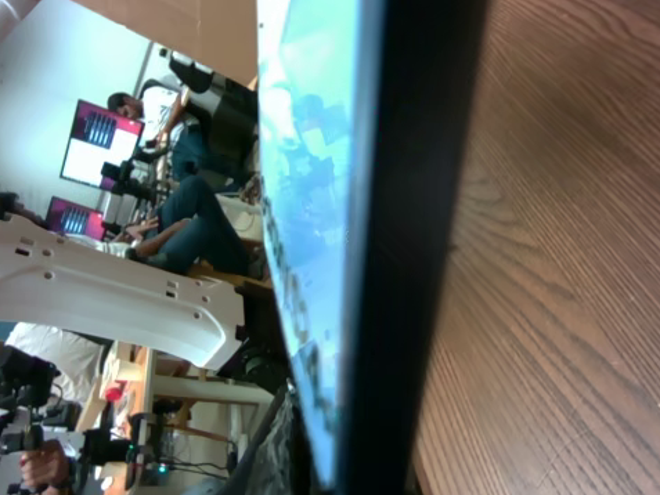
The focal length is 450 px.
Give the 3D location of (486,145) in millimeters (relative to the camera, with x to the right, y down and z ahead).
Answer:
(150, -98, 429)

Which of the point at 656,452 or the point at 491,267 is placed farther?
the point at 491,267

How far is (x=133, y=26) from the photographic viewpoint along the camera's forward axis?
0.709 m

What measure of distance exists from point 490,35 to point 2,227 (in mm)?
473

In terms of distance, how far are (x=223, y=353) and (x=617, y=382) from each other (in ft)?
0.949

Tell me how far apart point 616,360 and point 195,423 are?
10.193 ft

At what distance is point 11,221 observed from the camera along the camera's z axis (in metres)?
0.309

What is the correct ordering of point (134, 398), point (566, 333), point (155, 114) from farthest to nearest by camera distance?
point (155, 114) → point (134, 398) → point (566, 333)

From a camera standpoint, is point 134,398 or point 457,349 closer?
point 457,349

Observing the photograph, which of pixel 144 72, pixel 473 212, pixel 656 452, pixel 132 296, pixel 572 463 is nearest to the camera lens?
pixel 656 452

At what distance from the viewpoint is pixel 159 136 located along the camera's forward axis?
2.940 meters

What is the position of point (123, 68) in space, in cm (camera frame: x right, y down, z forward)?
(-154.6, -134.5, 334.6)

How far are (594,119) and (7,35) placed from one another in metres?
0.371

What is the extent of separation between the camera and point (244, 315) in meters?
0.389

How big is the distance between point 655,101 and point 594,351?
0.175 m

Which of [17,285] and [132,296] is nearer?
[17,285]

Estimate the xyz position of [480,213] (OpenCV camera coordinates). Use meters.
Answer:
(0.138, -0.031, 0.410)

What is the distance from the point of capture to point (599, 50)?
349mm

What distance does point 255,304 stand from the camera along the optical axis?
0.401 m

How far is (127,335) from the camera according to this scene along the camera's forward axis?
35.9 centimetres

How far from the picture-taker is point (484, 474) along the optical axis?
0.334 meters

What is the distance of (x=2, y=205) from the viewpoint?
0.314m

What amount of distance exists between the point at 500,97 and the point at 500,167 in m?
0.077
